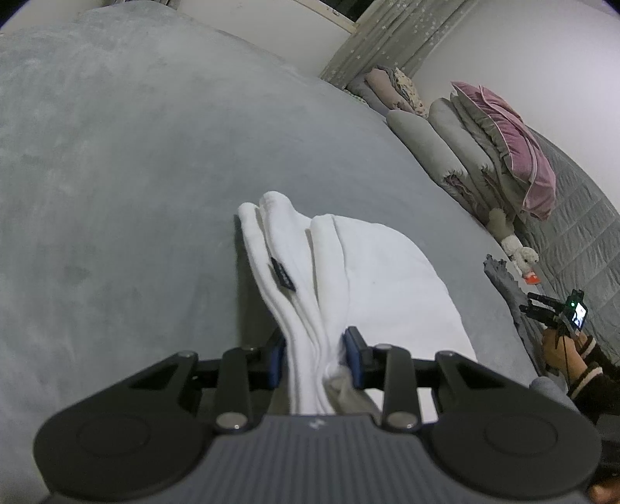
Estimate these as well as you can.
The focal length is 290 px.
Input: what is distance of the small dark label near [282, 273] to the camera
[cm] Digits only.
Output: 14.7
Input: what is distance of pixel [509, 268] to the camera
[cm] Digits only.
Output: 88.4
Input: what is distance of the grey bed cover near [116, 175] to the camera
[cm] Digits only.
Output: 16.8
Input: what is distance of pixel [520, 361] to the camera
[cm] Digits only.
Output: 43.0
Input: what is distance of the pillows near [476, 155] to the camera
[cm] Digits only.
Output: 95.6
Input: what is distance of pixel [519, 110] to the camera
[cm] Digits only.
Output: 141.5
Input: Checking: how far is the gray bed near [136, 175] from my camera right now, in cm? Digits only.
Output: 18.0
